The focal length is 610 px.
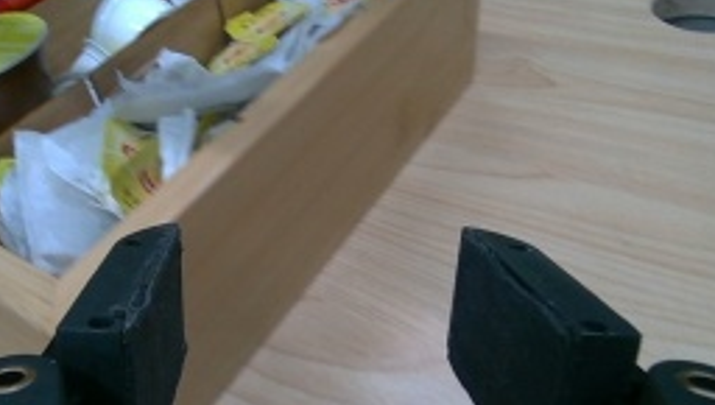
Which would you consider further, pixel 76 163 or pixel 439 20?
pixel 439 20

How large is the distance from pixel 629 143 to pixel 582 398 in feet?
0.690

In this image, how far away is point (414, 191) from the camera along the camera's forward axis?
255mm

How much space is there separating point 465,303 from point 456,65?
0.651ft

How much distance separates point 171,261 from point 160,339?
14mm

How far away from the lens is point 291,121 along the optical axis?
7.09 inches

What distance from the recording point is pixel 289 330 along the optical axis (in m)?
0.207

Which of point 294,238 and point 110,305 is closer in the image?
point 110,305

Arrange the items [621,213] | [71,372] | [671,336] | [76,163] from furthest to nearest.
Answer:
[621,213] → [671,336] → [76,163] → [71,372]

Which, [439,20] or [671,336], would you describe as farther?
[439,20]

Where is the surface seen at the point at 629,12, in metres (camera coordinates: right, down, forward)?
(0.135, -0.095, 0.338)

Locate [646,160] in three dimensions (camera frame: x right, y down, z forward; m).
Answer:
(0.111, -0.015, 0.257)

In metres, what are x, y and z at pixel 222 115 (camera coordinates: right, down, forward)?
(-0.042, -0.027, 0.187)

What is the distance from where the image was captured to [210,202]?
15.7 centimetres

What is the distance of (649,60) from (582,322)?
26.5 cm

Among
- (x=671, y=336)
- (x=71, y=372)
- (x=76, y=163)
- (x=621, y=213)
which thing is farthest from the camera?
(x=621, y=213)

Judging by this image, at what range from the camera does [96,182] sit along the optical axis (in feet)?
0.528

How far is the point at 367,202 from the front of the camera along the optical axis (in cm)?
24.4

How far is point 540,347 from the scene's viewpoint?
80 millimetres

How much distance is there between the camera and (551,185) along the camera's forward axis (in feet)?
0.824

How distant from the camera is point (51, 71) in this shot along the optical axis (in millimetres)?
260

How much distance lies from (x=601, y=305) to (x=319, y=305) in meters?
0.143

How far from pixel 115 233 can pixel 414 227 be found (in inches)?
4.98
